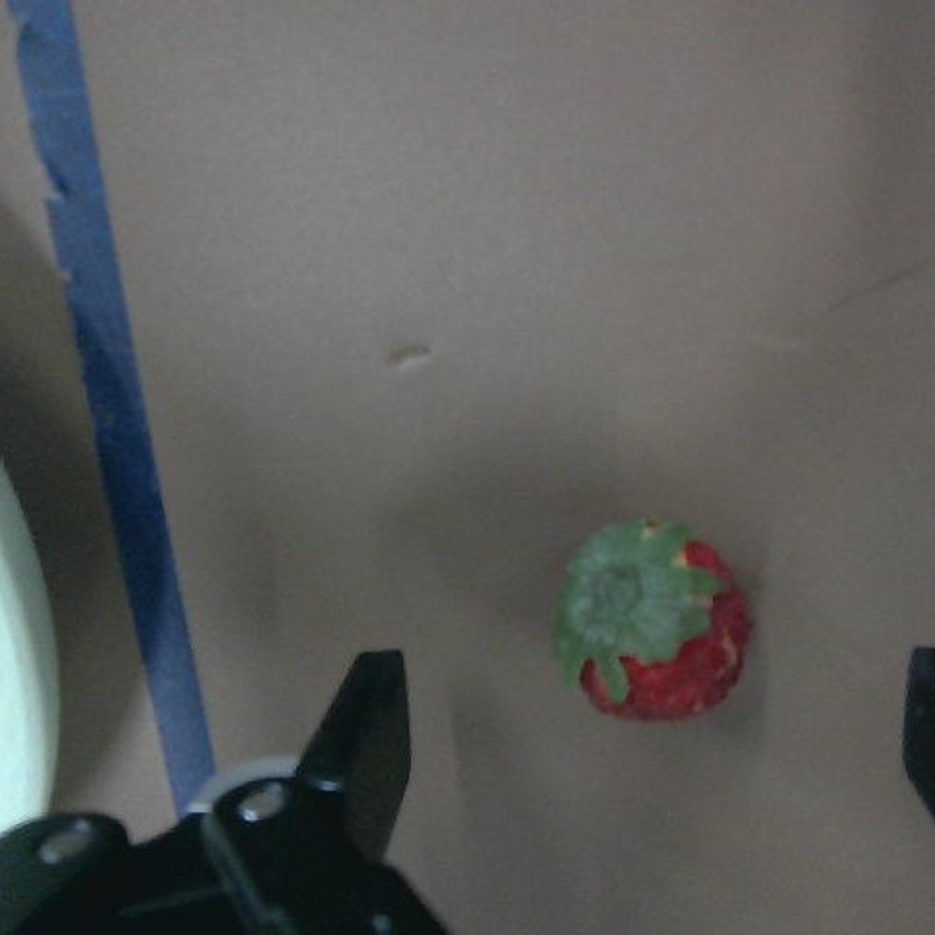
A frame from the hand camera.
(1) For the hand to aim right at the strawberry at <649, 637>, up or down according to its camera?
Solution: Up
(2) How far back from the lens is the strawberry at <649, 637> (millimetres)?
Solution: 142mm
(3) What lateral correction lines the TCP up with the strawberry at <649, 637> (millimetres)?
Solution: 2mm to the left
